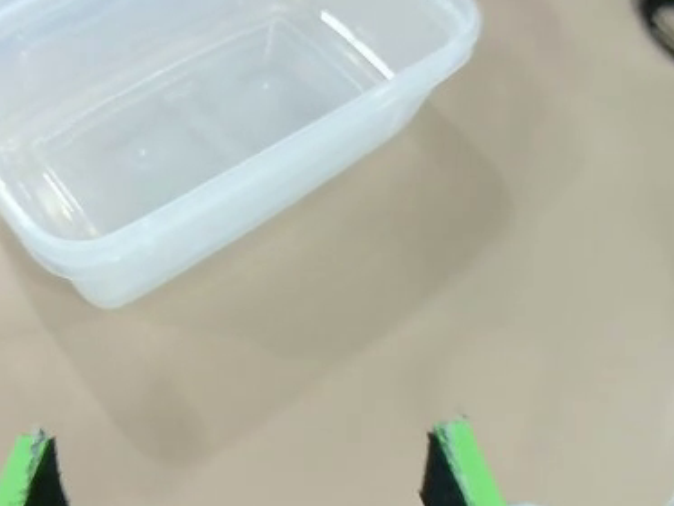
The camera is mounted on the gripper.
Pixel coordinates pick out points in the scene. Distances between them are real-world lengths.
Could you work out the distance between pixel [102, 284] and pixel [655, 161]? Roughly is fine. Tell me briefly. Looks like 19 in.
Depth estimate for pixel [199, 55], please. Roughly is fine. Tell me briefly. 20 in.
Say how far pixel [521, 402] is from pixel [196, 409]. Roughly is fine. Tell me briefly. About 9 in, straight-line.
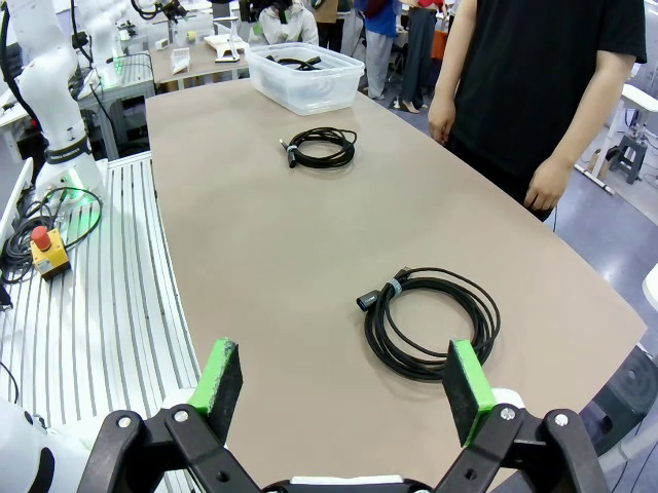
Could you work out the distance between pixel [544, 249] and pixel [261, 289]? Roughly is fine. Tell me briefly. Looks like 18 in.
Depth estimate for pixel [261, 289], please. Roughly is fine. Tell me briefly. 18 in.
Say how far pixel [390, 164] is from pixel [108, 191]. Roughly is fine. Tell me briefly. About 29 in, straight-line.
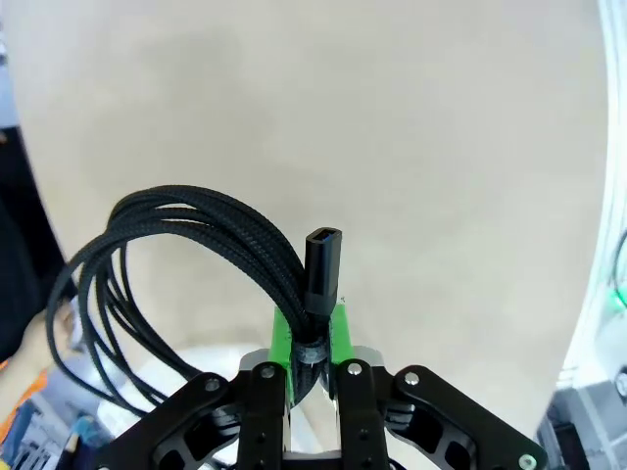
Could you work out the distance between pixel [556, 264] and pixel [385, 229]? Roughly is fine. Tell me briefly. Looks like 7 in.
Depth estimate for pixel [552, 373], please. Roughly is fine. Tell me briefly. 14 in.
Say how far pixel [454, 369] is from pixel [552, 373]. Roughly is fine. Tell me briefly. About 5 in, straight-line.
